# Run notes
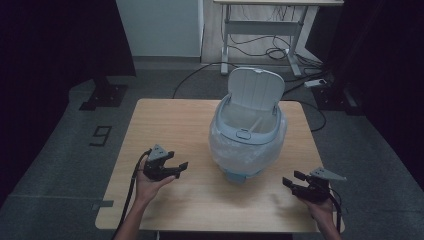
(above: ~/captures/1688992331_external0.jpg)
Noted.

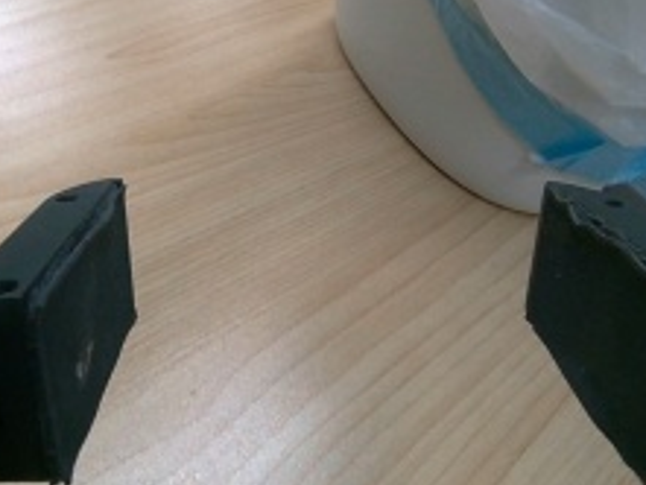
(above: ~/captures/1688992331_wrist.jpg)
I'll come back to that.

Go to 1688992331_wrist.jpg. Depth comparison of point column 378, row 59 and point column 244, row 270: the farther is point column 378, row 59.
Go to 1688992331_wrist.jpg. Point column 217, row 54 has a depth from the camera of 29.7 centimetres.
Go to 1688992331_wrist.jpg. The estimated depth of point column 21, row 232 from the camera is 8.5 centimetres.
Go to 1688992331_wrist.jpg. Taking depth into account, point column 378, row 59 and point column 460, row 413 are 15.3 centimetres apart.
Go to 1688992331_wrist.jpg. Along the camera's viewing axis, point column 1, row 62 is 27.1 centimetres out.
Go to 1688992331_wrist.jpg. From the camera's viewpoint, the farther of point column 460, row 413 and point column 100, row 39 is point column 100, row 39.
